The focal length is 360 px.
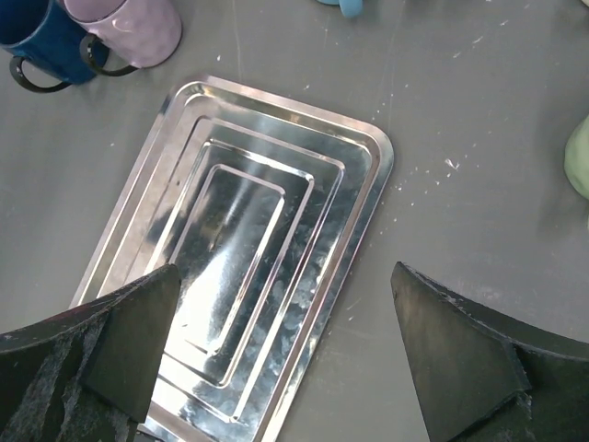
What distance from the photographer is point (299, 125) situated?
36.4 cm

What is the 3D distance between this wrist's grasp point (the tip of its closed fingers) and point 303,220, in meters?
0.199

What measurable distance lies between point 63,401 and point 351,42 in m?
0.381

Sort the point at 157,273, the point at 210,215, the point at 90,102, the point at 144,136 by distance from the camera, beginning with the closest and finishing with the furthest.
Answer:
the point at 157,273, the point at 210,215, the point at 144,136, the point at 90,102

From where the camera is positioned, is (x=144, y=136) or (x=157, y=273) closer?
(x=157, y=273)

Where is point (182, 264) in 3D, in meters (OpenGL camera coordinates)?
(-0.115, -0.042, -0.372)

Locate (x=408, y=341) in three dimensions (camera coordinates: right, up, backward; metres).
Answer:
(0.041, -0.042, -0.130)

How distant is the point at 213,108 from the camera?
39.4cm

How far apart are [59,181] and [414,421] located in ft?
1.515

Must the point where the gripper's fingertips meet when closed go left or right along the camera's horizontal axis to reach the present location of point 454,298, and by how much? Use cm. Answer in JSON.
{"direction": "right", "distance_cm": 5.1}

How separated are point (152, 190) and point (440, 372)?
362mm

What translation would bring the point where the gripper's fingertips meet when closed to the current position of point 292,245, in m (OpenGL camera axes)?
(0.002, 0.000, -0.196)

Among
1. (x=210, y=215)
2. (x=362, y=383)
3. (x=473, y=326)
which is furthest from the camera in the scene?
(x=210, y=215)

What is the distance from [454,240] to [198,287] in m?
0.245

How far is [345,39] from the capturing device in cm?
36.8

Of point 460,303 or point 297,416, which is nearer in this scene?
point 460,303

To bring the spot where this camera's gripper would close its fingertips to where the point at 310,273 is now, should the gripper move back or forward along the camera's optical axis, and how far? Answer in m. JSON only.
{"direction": "forward", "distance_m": 0.186}

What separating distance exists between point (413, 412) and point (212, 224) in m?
0.251

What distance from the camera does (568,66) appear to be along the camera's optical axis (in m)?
0.309

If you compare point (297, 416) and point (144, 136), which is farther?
point (144, 136)

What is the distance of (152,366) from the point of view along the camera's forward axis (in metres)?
0.121

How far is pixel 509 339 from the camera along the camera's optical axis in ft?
0.252

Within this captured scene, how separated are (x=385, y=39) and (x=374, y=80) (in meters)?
0.045

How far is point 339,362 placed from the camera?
1.038 feet

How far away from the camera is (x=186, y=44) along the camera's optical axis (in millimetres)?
420

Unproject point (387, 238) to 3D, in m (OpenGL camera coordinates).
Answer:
(0.084, -0.013, -0.324)

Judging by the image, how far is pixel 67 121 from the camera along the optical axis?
44.7 centimetres
